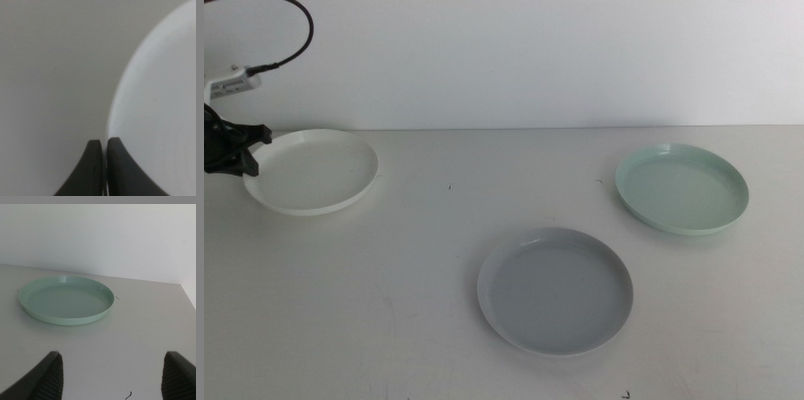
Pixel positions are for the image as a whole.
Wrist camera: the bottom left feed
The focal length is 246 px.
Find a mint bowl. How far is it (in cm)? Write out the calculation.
Position in the image: (66, 299)
Opposite edges: (19, 300), (114, 300)
Size in pixels = 114 - 19 = 95 px
Real size: about 17.9 cm
Depth = focal length * real size / size in pixels = 246 * 17.9 / 95 = 46.4 cm
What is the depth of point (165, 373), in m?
0.115
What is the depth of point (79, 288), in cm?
55.4
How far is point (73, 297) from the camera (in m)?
0.509
